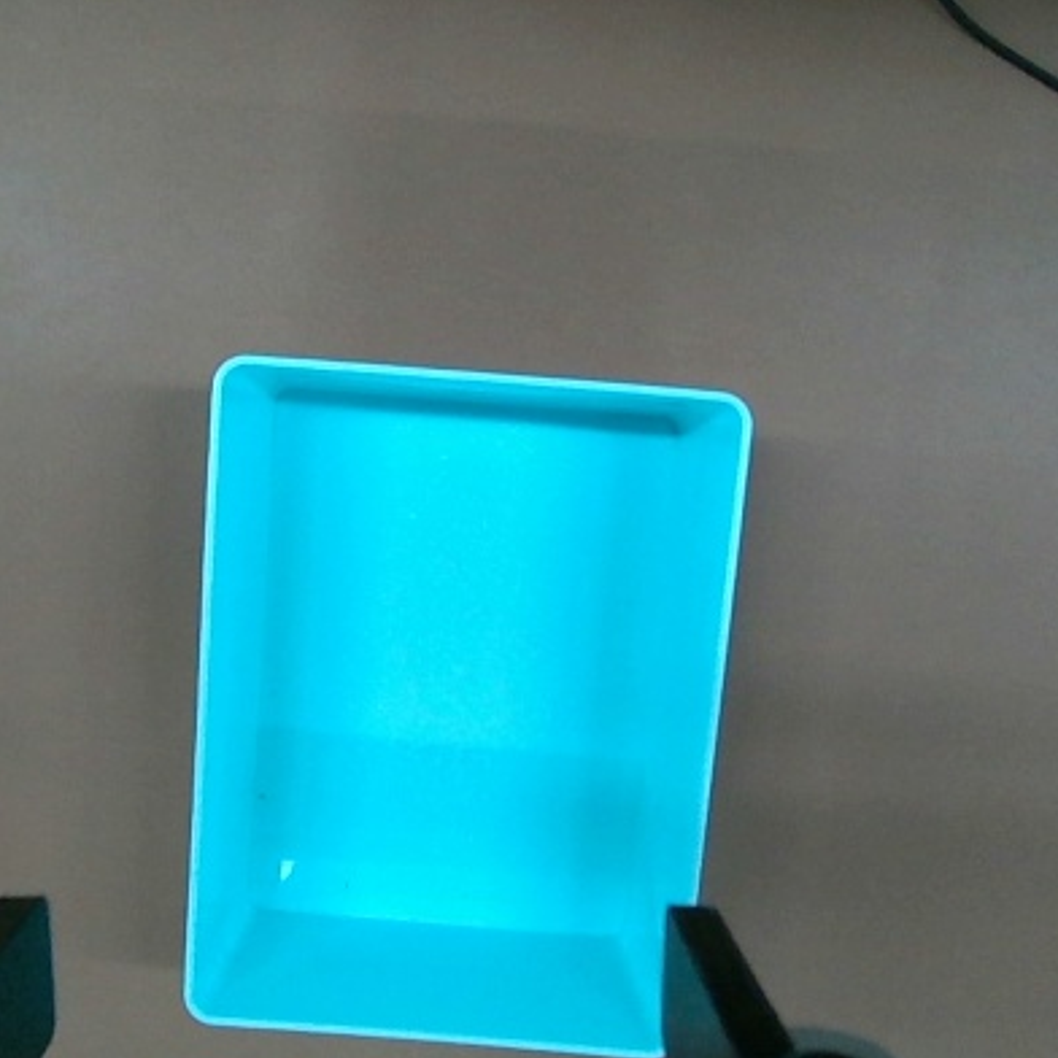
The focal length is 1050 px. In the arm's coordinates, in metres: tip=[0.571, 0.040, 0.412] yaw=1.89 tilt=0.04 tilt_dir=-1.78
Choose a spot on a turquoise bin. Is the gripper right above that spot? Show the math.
Turquoise bin: pixel (468, 584)
Going straight down, the gripper lands at: (435, 582)
Offset right in the picture ~ 0.017 m
Offset up in the picture ~ -0.002 m
Picture right, in the arm's axes = (cos(yaw), sin(yaw)) = (cos(1.89), sin(1.89)) = (-0.314, 0.949)
Picture up, in the arm's axes = (-sin(yaw), cos(yaw)) = (-0.949, -0.314)
Move = offset right * picture right + offset up * picture up = 0.017 * (-0.314, 0.949) + (-0.002) * (-0.949, -0.314) = (-0.003, 0.017) m
New position = tip + move = (0.571, 0.040) + (-0.003, 0.017) = (0.568, 0.057) m
Distance to move = sqrt((-0.003)**2 + 0.017**2) = 0.017 m
Lined up (within 0.02 m)? 0.017 < 0.02, so yes
